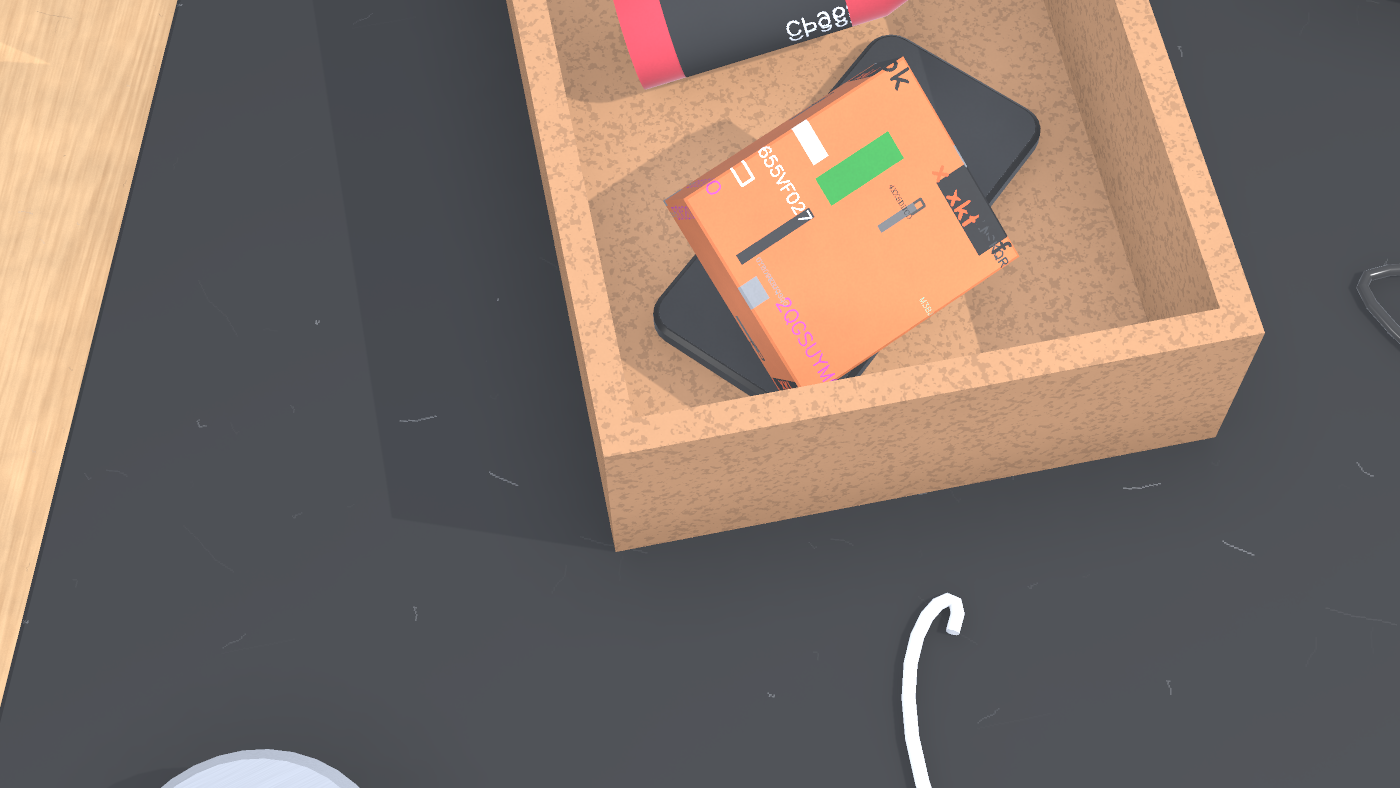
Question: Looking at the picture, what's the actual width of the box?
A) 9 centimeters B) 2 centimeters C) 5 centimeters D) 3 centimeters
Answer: A

